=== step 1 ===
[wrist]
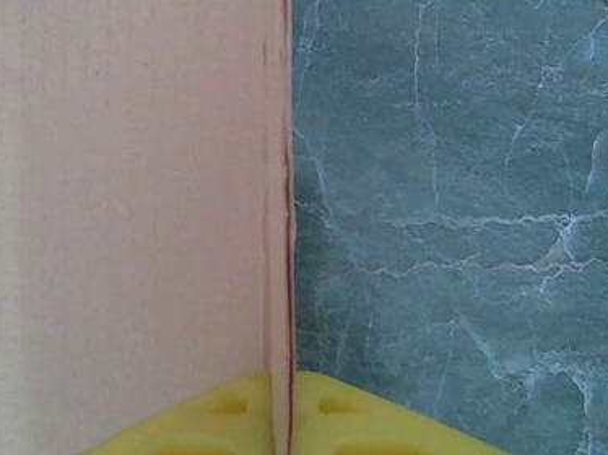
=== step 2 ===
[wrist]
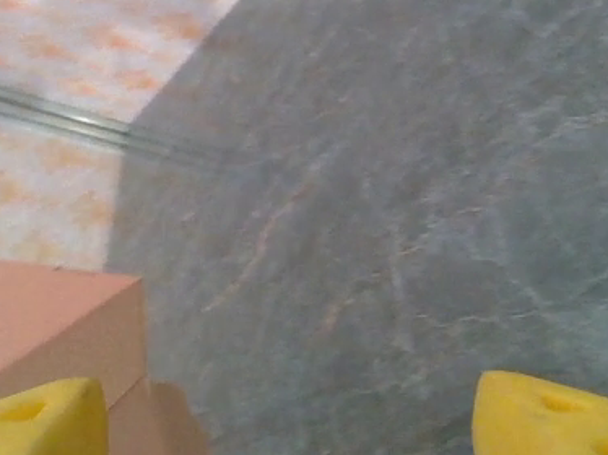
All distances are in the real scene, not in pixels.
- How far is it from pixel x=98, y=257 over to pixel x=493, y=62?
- 0.711 m
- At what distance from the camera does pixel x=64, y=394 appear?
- 0.084 m
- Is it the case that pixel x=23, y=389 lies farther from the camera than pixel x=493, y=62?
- no
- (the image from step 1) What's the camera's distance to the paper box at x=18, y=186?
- 0.116 m
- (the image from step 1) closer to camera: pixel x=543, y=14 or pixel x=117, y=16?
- pixel x=117, y=16
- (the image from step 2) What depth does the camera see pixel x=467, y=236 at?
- 0.295 m
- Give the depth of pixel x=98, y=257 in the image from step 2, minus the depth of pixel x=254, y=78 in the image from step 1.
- 0.774 m
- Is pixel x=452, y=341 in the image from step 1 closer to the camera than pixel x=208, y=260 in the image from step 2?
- yes
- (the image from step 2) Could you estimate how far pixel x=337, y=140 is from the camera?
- 0.410 m
